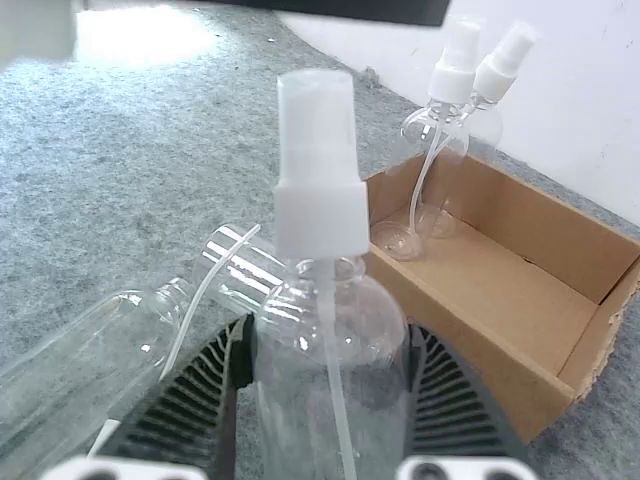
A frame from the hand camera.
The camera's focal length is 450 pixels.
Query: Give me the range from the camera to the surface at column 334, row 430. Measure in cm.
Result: 11.5 cm
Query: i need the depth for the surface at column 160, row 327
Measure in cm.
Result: 23.2 cm
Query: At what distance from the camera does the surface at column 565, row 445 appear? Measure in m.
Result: 0.226 m
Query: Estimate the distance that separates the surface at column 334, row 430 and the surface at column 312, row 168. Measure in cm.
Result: 6.6 cm
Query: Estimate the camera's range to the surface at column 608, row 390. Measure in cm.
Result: 25.6 cm
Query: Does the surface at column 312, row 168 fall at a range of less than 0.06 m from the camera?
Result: no
